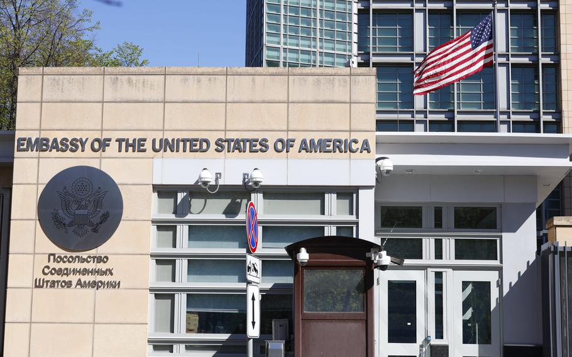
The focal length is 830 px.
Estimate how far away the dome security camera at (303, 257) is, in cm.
1562.5
